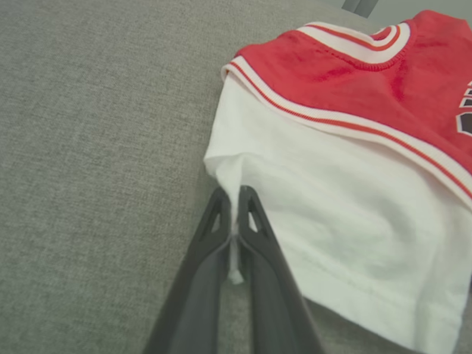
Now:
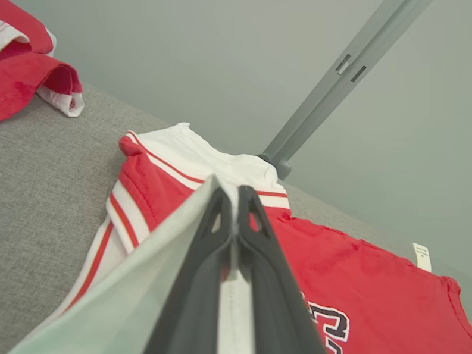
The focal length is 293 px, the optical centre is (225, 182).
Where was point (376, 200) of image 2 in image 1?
hidden
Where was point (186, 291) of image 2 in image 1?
on the gripper
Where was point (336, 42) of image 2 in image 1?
out of view
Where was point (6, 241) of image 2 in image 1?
[163, 1]
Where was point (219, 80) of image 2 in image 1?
out of view
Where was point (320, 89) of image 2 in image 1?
out of view
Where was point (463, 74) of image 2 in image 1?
out of view
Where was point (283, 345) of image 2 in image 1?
on the gripper
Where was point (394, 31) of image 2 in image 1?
out of view
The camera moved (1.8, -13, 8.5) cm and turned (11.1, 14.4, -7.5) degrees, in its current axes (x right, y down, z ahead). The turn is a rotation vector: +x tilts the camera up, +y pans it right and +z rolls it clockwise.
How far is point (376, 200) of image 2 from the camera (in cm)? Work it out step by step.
Match in image 1: hidden, so can't triangulate
Depth ~ 68.1 cm
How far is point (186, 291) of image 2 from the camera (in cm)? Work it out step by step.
Match in image 1: it moves with the camera, so can't triangulate
Depth ~ 6.6 cm
